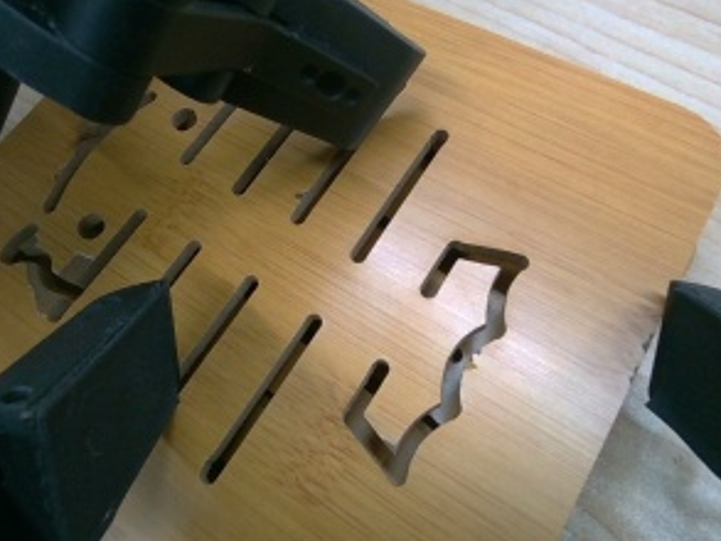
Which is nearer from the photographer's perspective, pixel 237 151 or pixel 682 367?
pixel 682 367

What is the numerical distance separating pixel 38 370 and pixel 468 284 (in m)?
0.064

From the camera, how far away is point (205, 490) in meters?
0.087

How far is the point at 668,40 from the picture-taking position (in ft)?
0.479

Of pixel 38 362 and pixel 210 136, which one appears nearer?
pixel 38 362

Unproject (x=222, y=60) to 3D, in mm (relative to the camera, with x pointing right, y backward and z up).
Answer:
(-18, -71, 28)

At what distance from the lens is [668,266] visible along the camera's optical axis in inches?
3.44

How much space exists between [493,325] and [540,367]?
0.40 inches

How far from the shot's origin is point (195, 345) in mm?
95

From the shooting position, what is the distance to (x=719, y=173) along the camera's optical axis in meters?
0.092

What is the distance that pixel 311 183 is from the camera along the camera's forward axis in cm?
10.3

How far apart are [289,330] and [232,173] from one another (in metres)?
0.035

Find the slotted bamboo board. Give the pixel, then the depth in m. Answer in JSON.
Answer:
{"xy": [537, 183], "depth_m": 0.096}

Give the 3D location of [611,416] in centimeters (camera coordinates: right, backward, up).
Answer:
(3.8, -8.1, -2.2)

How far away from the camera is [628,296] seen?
0.087 metres

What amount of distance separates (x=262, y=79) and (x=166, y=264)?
3.9 centimetres

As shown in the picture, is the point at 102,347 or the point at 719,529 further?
the point at 719,529

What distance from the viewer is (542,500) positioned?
7.9 cm
